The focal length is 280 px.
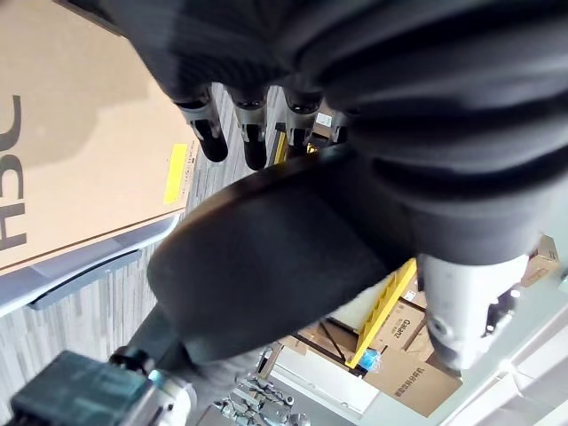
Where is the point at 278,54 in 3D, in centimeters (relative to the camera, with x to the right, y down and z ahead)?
(-0.3, -5.0, 8.1)

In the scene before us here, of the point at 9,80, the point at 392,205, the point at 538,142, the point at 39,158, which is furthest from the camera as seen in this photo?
the point at 39,158

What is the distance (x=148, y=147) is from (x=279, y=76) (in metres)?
0.354

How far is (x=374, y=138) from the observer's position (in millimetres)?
70

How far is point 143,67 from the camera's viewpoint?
0.315 meters

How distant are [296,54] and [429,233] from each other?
0.059m

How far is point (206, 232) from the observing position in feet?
0.436

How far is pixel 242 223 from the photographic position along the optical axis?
128 mm

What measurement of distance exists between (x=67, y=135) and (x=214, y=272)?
25.9cm

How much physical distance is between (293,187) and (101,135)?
0.295m

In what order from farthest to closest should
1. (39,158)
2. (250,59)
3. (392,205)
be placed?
(39,158)
(392,205)
(250,59)

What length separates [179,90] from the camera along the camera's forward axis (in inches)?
4.04

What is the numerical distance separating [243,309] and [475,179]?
11.0 cm

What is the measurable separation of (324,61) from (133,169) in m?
0.388

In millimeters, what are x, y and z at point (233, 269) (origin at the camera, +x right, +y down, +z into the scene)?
(-27, 20, 134)

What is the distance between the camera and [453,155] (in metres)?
0.060

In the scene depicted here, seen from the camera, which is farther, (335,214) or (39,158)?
(39,158)

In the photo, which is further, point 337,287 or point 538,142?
point 337,287

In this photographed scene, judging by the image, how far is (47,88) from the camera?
0.241 metres

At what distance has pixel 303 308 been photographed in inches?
5.04

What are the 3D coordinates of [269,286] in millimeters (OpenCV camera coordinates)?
(-9, 27, 130)

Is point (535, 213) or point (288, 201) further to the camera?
point (288, 201)

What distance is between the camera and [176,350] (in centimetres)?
21.0
